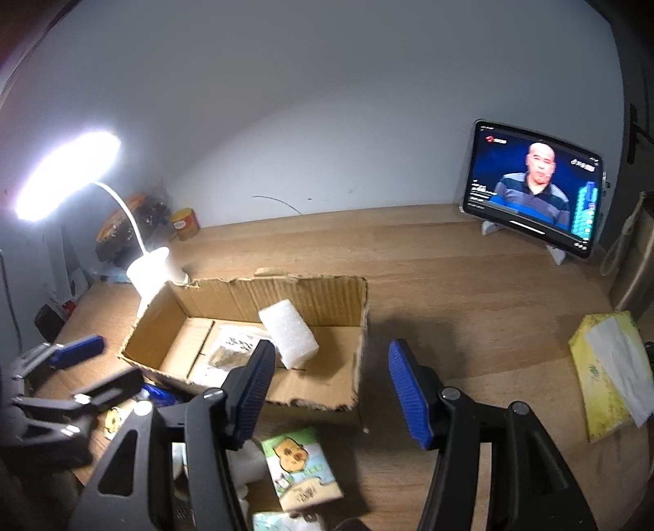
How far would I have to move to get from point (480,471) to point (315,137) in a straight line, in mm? Somewhere around 507 mm.
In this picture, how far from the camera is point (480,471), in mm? About 130 mm from the camera.
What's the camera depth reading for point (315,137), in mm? The camera is 392 mm from point (315,137).
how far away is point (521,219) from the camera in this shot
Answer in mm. Maybe 303 mm.
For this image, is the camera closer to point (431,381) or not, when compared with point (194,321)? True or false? True.
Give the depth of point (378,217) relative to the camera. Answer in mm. I'd estimate 442 mm.
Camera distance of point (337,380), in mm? Roughly 220 mm.
